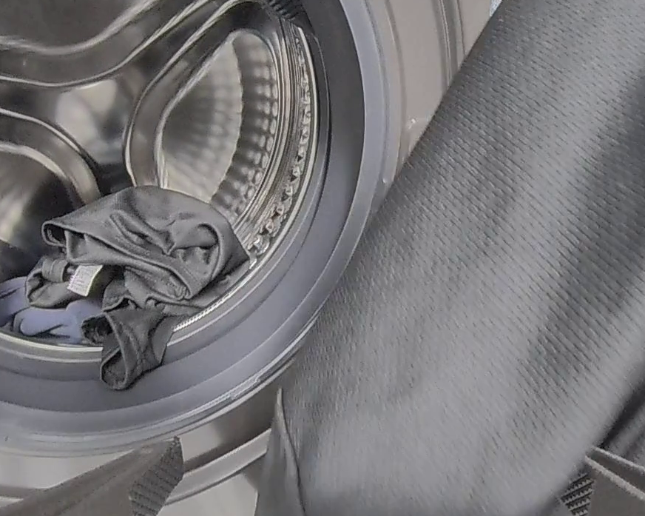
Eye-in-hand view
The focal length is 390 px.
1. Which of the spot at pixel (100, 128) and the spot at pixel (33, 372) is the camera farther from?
the spot at pixel (100, 128)
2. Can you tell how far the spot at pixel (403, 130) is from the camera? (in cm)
around 25.4 cm
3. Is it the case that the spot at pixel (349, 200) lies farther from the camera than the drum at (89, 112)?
no
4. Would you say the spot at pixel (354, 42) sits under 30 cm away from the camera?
yes
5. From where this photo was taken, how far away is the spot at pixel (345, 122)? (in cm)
around 24.1 cm
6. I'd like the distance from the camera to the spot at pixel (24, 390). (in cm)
around 19.5 cm
